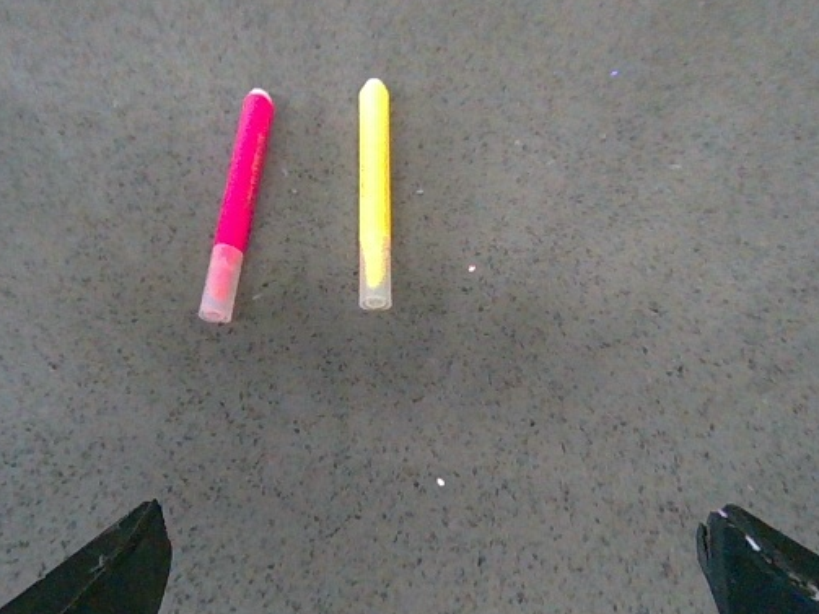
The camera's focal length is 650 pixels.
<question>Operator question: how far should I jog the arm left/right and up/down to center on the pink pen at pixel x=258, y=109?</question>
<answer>6.8 centimeters left / 2.3 centimeters up</answer>
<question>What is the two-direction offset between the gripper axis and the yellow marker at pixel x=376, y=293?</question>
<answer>0.7 centimeters left / 4.6 centimeters down</answer>
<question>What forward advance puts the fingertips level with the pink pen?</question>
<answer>approx. 28.5 centimeters</answer>
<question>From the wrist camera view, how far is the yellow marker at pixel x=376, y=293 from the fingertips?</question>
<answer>approx. 20.8 centimeters</answer>
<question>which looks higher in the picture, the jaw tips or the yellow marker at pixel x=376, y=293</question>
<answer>the yellow marker at pixel x=376, y=293</answer>
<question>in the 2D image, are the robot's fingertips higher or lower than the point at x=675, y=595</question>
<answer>higher</answer>
